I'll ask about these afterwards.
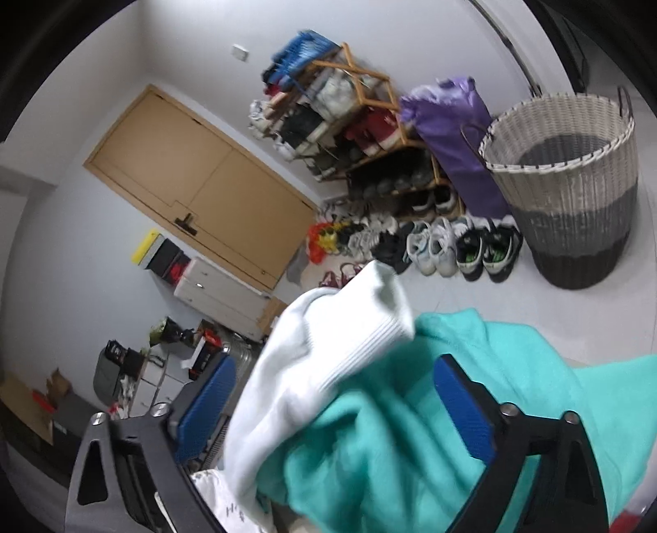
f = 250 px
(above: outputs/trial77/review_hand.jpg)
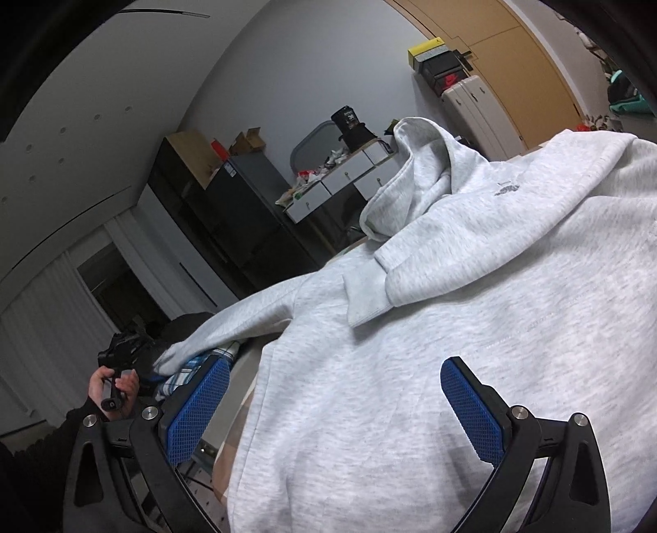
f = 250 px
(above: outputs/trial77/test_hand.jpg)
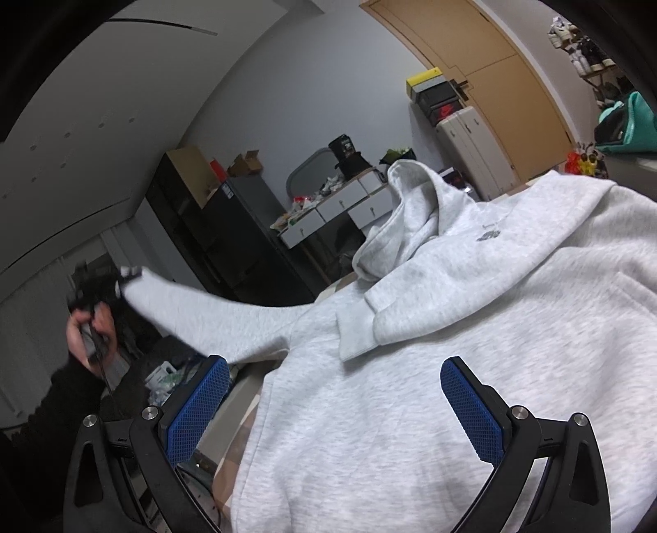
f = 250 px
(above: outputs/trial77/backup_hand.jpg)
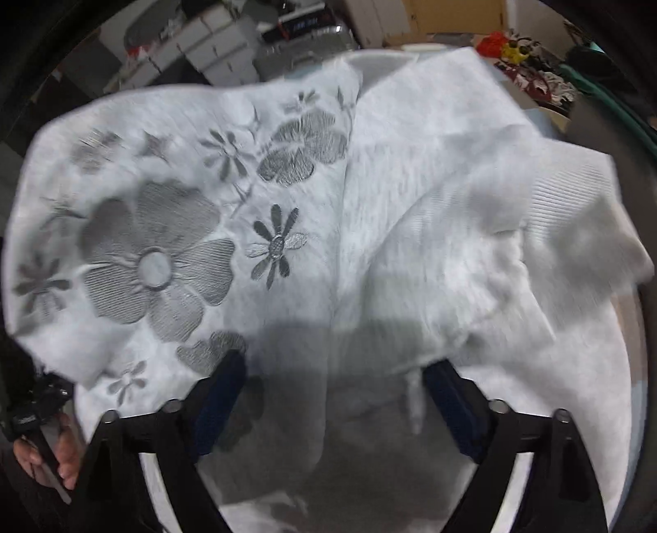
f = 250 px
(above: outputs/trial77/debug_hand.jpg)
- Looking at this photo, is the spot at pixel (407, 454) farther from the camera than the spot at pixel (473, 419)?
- yes
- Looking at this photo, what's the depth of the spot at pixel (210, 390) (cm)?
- approximately 7.7 cm
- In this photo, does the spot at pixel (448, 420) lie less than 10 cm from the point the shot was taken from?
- yes
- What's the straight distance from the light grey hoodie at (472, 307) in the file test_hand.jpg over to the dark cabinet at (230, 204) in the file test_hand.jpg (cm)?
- approximately 220.6 cm
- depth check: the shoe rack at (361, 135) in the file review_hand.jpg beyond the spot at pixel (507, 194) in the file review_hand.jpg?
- yes
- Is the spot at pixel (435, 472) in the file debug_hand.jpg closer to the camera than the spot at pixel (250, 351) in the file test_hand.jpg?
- yes
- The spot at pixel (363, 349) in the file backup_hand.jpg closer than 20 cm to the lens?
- no
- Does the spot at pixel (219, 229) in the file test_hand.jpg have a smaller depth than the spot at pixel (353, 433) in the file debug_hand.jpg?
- no
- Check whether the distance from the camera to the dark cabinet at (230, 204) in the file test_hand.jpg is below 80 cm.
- no
